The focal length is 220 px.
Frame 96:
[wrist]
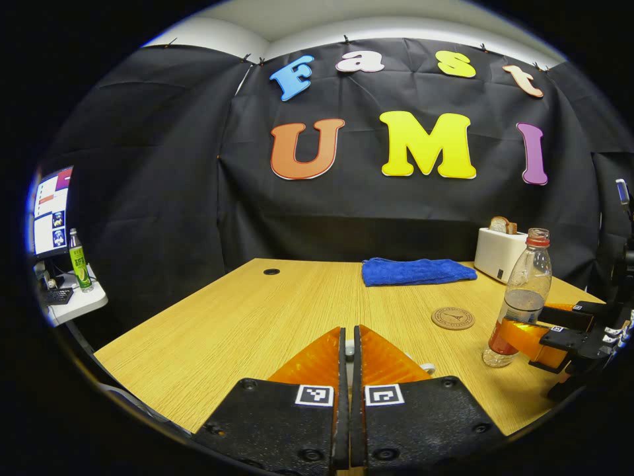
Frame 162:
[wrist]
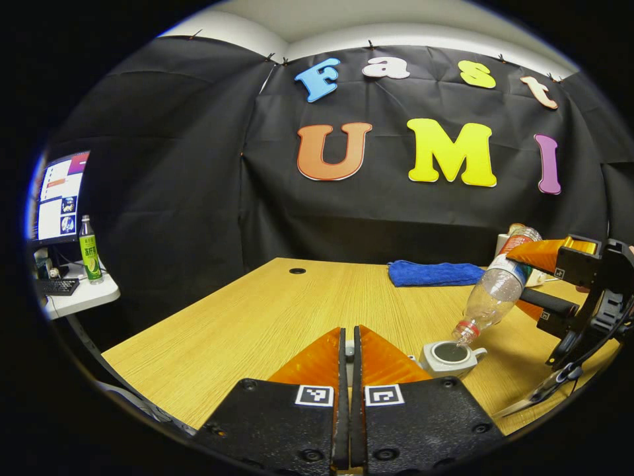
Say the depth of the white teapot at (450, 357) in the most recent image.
The white teapot at (450, 357) in the most recent image is at a depth of 15.1 centimeters.
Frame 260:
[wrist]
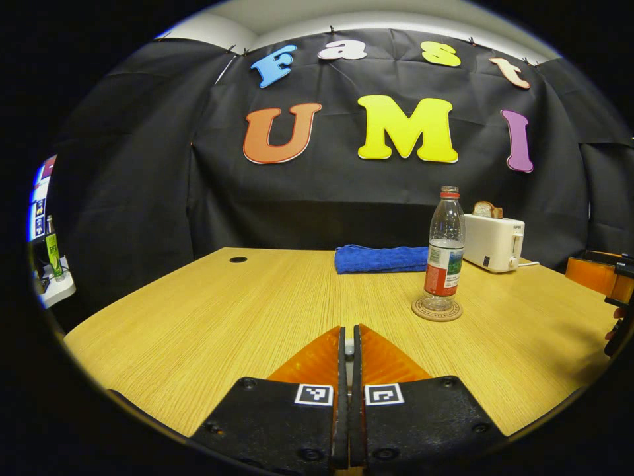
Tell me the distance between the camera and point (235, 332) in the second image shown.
The distance between the lens and point (235, 332) in the second image shown is 28.0 centimeters.
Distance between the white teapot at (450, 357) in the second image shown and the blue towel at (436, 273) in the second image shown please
The blue towel at (436, 273) in the second image shown lies at a distance from the white teapot at (450, 357) in the second image shown of about 43.0 centimeters.
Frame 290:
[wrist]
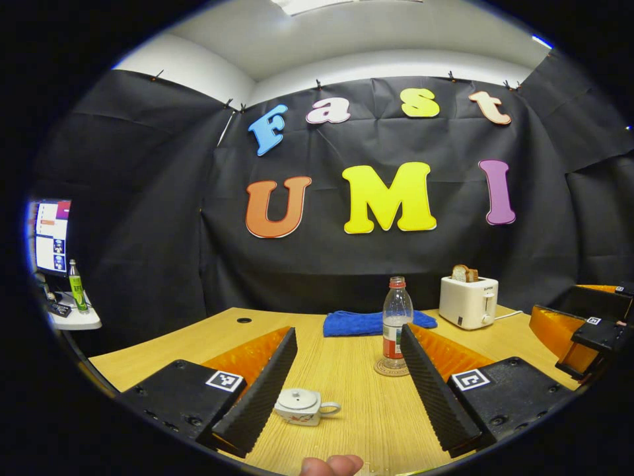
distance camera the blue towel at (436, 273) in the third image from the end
Along the camera's viewing axis, the blue towel at (436, 273) in the third image from the end is 52.6 centimeters out.
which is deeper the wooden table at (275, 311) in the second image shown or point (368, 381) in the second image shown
Depth comparison of the wooden table at (275, 311) in the second image shown and point (368, 381) in the second image shown: the farther is the wooden table at (275, 311) in the second image shown.
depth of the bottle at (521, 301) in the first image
From the look of it, the bottle at (521, 301) in the first image is 12.8 centimeters from the camera.
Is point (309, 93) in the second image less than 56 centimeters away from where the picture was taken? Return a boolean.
False
